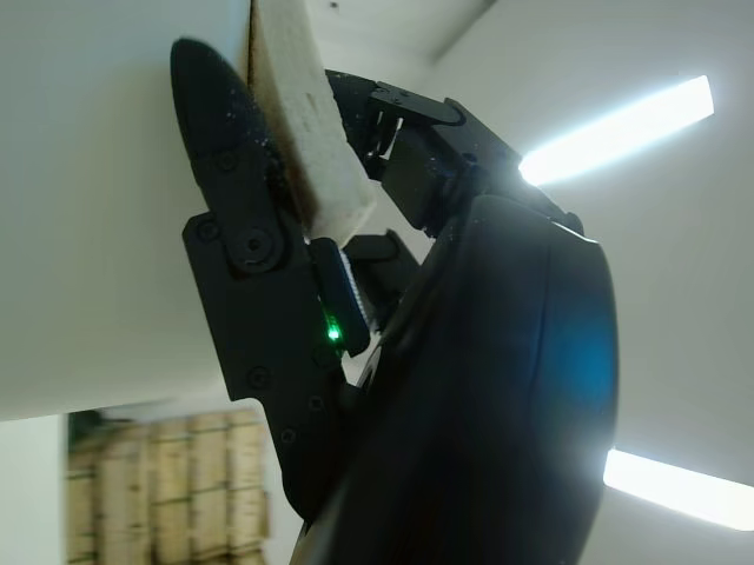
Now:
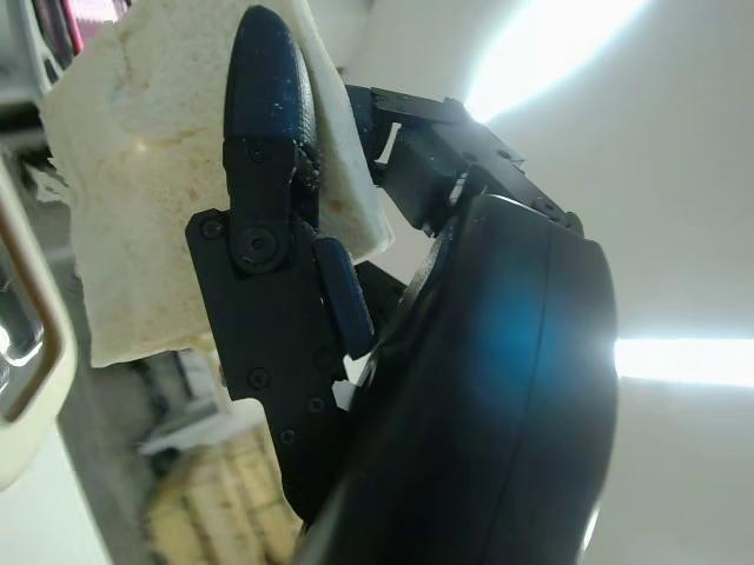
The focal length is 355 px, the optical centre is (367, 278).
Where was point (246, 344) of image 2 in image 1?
on the gripper
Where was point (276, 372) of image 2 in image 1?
on the gripper
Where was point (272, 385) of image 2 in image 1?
on the gripper
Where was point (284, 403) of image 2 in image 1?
on the gripper
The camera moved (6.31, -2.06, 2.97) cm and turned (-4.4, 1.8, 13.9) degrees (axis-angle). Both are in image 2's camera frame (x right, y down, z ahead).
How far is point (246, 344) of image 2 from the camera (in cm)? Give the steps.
Same point in image 1: it moves with the camera, so can't triangulate
Depth by eye: about 7.4 cm
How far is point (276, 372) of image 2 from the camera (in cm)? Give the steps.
Same point in image 1: it moves with the camera, so can't triangulate
Depth by eye: about 7.3 cm
